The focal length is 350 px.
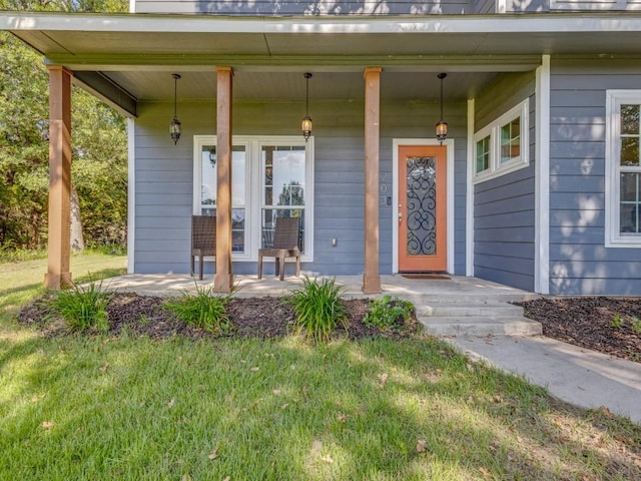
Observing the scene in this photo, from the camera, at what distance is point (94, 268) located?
6.91 metres

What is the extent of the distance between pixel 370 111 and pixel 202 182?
2992 millimetres

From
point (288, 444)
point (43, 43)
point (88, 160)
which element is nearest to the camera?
point (288, 444)

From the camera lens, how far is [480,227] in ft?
16.7

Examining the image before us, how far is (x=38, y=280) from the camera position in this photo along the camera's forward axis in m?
5.35

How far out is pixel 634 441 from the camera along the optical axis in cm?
164

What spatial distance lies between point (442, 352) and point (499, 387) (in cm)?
58

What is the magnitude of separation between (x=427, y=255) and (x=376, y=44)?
305 cm

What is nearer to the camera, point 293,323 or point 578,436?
point 578,436

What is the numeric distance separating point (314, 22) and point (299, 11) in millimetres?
1954

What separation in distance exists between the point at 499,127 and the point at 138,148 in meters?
5.21

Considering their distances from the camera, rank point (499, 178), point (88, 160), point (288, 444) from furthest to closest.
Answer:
point (88, 160)
point (499, 178)
point (288, 444)

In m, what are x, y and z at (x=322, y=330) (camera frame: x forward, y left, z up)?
(2.97, -0.01, -0.76)

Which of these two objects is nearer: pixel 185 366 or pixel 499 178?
pixel 185 366

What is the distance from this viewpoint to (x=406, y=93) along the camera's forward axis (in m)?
5.15

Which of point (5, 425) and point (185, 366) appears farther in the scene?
point (185, 366)

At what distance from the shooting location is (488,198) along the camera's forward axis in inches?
191

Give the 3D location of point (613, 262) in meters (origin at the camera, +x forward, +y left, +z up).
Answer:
(3.82, -3.19, -0.23)

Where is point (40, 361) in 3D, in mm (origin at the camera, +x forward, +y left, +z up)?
(2490, 1991, -858)

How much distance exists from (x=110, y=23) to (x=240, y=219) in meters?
2.87

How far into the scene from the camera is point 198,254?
185 inches

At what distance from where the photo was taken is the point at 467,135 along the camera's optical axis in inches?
212

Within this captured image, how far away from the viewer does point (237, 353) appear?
265 cm
